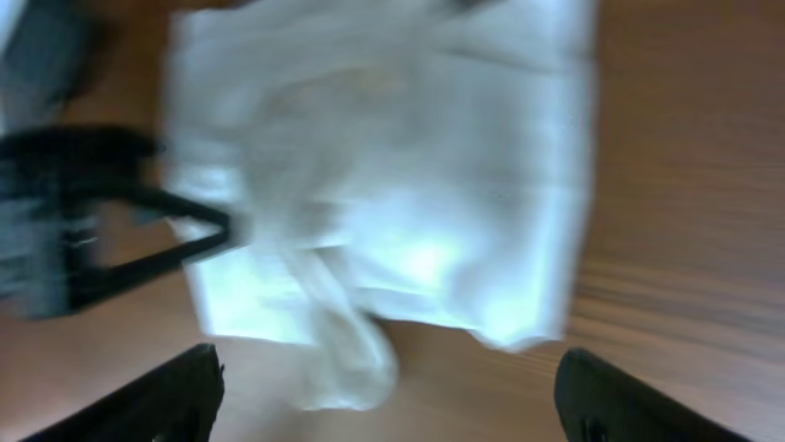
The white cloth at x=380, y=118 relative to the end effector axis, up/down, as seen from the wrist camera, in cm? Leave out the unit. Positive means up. 3.2
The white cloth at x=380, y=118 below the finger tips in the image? no
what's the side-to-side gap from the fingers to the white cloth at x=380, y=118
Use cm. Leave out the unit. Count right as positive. -0.5
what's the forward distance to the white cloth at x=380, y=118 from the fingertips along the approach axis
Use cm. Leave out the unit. 14.5
